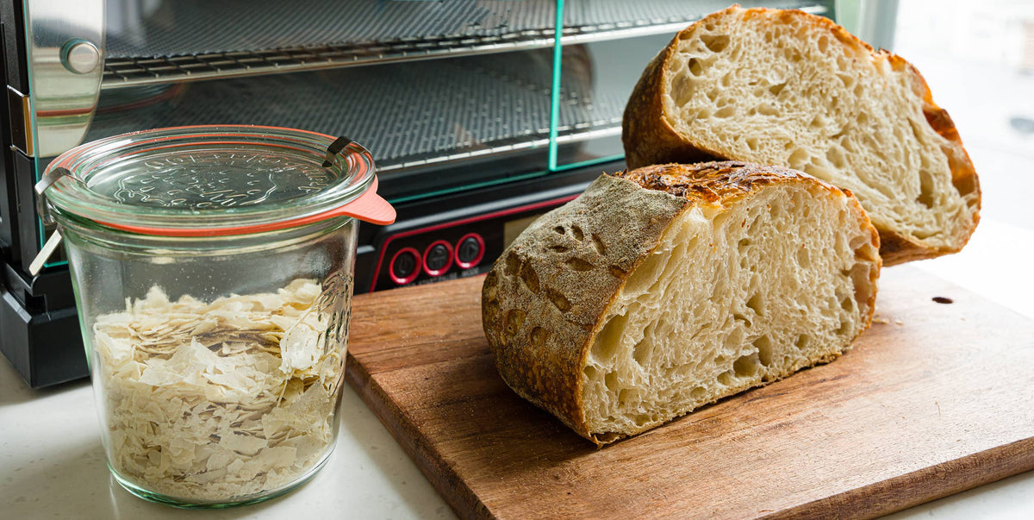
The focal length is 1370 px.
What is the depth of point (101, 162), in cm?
48.7
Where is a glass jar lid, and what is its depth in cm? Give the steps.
Position in the image: (214, 181)
Endpoints: (40, 181), (376, 181)
Size in the image = 376 − 40 = 336 px
True size ≈ 11.7 cm
Distance from the camera = focal length × true size ÷ size in the image = 1370 × 11.7 ÷ 336 = 47.7 cm
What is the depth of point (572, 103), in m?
0.665
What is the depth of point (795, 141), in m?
0.593
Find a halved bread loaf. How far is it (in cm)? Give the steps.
Position in the image: (677, 292)
Endpoints: (488, 339), (875, 240)
Size in the image = √((875 − 488)² + (339 − 240)²) = 399 px
True size ≈ 15.5 cm
Distance from the camera = focal length × true size ÷ size in the image = 1370 × 15.5 ÷ 399 = 53.2 cm
